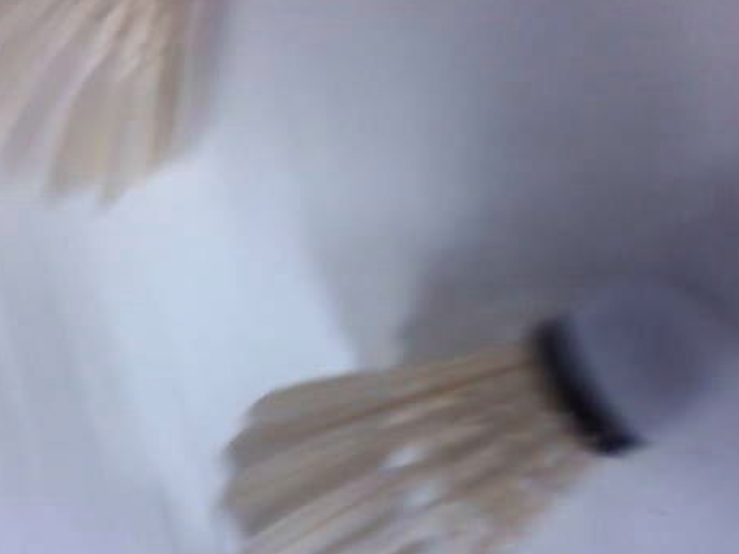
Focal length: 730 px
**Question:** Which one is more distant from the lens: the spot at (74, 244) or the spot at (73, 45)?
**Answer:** the spot at (74, 244)

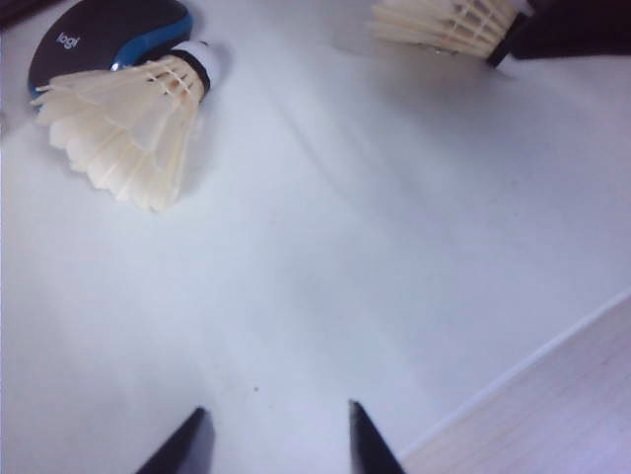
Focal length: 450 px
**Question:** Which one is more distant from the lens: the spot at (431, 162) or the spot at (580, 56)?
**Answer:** the spot at (431, 162)

